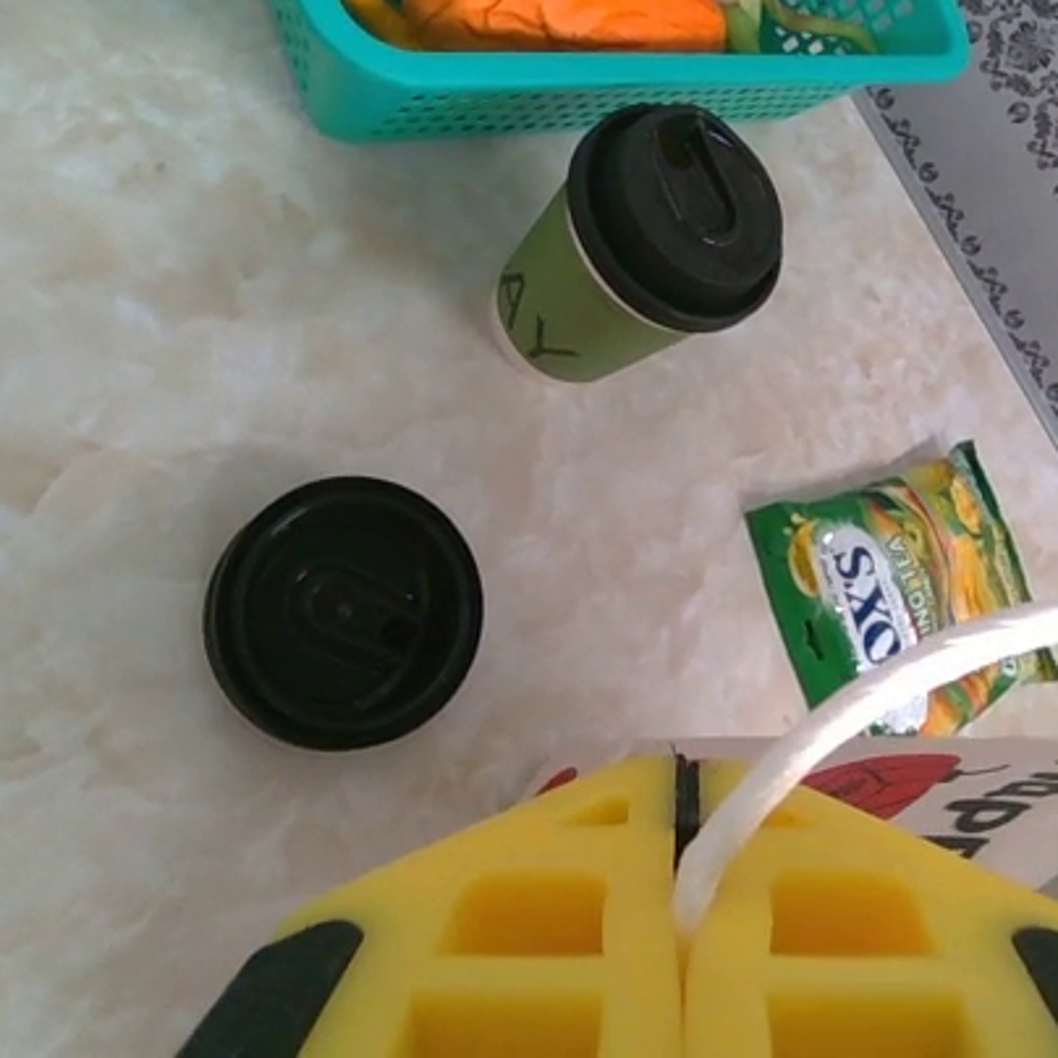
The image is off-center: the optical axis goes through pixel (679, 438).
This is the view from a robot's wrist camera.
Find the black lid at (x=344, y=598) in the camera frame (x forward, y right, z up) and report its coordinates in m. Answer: (0.356, -0.116, -0.055)
